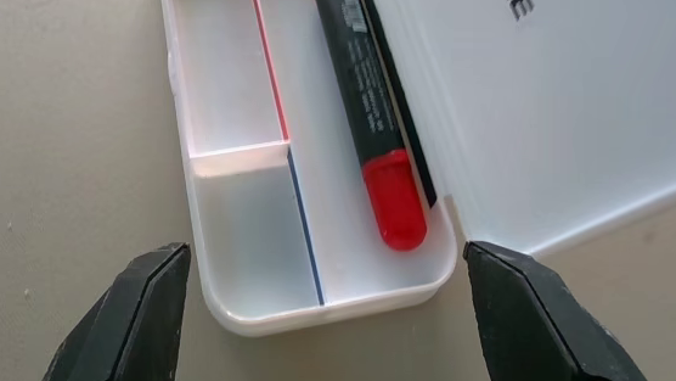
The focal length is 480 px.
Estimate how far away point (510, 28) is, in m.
0.148
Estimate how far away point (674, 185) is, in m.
0.104
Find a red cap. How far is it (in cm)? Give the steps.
Position in the image: (395, 201)
Edge pixels: (383, 156), (409, 250)
Span in pixels = sqrt((409 - 383)^2 + (250 - 156)^2) = 98 px
Physical span ≈ 3.5 cm
Depth = focal length * physical span / span in pixels = 480 * 3.5 / 98 = 17.1 cm
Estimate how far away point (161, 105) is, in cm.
19.6
